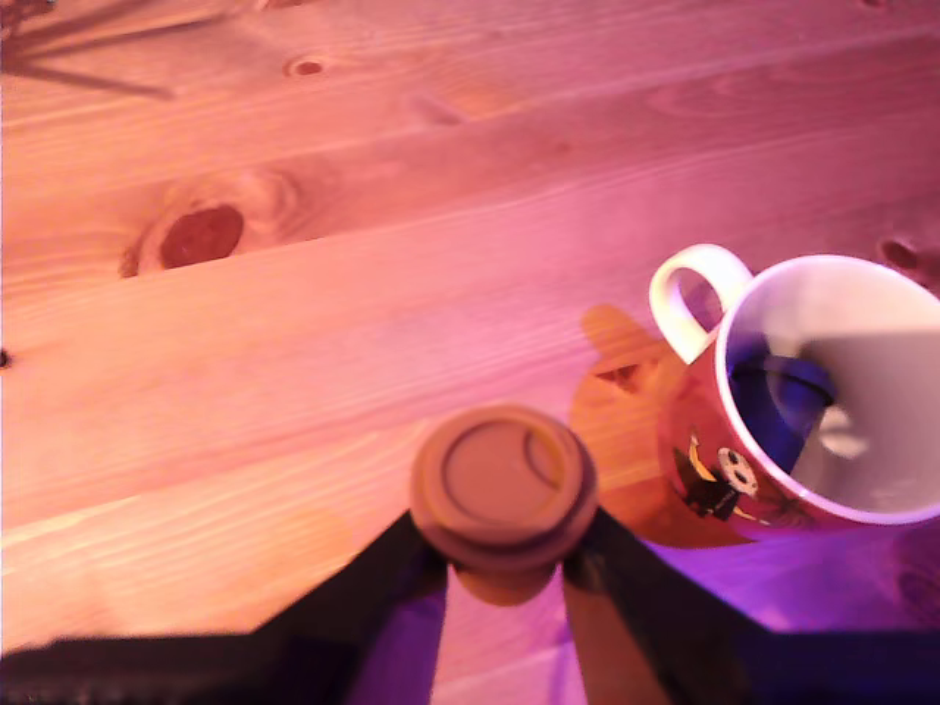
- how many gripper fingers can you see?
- two
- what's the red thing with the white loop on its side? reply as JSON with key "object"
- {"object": "mug"}
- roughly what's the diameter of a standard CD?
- 12 cm
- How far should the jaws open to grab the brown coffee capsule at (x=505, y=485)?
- It's about 3.0 centimetres across.
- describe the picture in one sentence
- A gripper holds a brownish capsule-like object over a wooden table, next to a red mug with a white inside and something blue in it, under pink and purple light.
